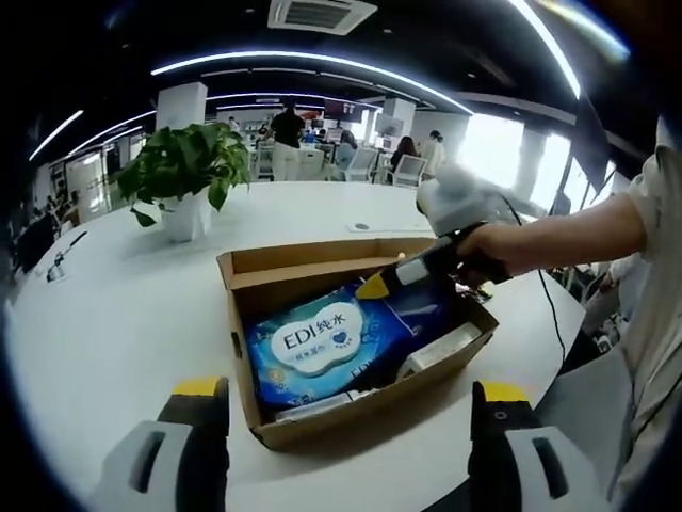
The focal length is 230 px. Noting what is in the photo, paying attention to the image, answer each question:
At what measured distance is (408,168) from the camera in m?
2.805

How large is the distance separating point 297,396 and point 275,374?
0.108 feet

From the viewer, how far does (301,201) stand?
76.1 cm

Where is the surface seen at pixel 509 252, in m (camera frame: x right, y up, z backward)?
(0.159, 0.027, -0.184)

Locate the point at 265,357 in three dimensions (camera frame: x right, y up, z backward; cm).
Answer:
(-9.4, -8.6, -22.2)

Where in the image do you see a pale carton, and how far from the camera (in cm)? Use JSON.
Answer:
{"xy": [436, 355], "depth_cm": 22.2}

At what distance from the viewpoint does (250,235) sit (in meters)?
0.512

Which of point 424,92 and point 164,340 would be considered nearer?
point 164,340

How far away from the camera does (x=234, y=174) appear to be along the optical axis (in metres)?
0.466

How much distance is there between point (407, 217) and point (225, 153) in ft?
2.094

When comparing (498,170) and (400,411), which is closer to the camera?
(400,411)

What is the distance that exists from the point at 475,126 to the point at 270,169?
15.224 ft

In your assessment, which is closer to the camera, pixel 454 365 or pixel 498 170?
pixel 454 365

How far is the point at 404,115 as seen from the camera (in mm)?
4724

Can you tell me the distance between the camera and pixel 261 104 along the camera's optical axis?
4.506 metres

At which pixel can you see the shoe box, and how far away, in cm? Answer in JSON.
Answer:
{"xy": [352, 411], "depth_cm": 17.5}

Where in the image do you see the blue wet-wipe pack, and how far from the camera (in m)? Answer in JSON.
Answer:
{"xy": [324, 340], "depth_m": 0.247}

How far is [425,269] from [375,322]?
88 millimetres

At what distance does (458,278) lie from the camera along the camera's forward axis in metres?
0.242

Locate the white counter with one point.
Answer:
(118, 321)

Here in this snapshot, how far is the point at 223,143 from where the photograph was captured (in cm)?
40.5
